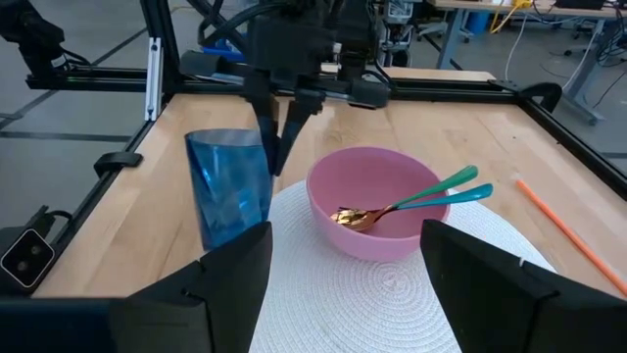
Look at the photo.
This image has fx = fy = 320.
the spot at (299,278) distance from viewpoint	327 millimetres
measured distance the spot at (9,142) to the spot at (299,278)	2393 millimetres
the spot at (300,142) ↔ the spot at (313,295) distance	274 millimetres
